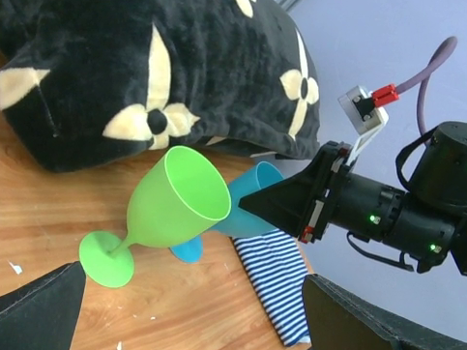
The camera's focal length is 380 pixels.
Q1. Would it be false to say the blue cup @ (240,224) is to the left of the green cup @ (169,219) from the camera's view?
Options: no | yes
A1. yes

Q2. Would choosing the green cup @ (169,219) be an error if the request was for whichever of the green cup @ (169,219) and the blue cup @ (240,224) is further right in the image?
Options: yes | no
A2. yes

